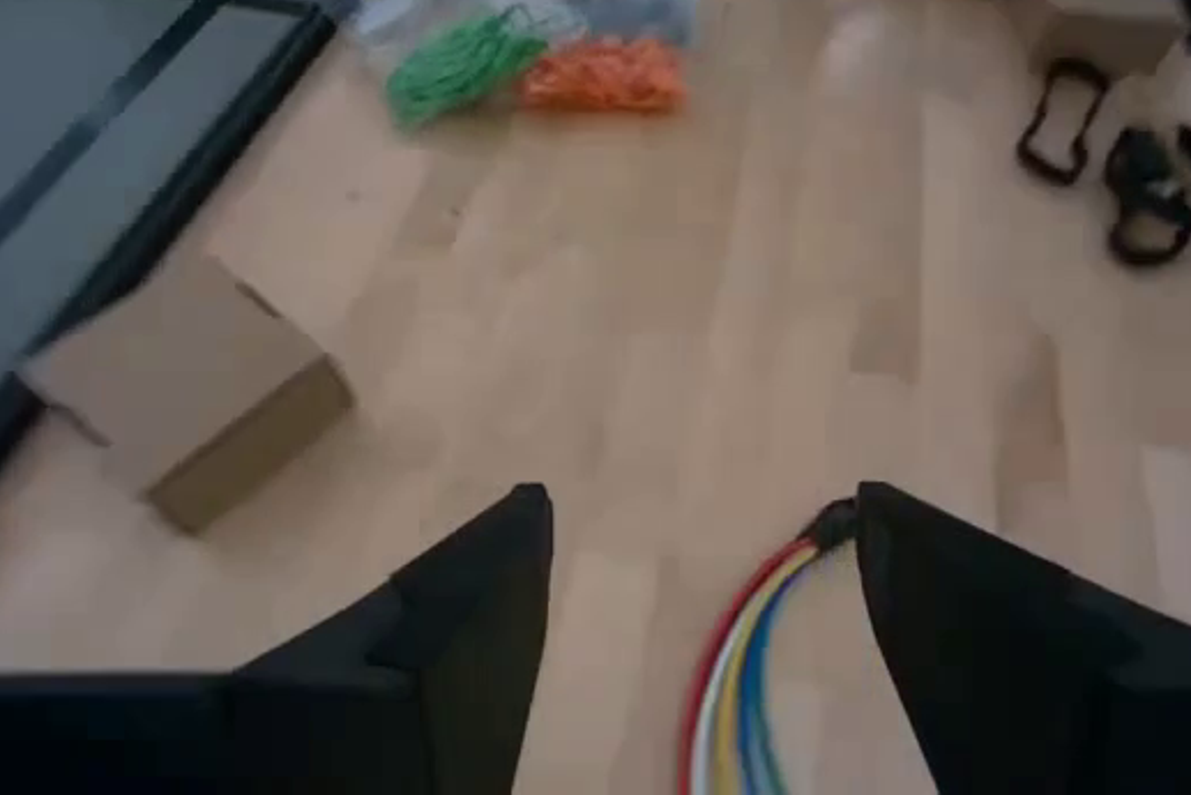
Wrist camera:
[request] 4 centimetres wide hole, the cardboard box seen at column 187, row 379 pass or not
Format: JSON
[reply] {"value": false}
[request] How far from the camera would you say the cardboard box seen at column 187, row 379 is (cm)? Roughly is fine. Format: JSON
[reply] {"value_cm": 35}
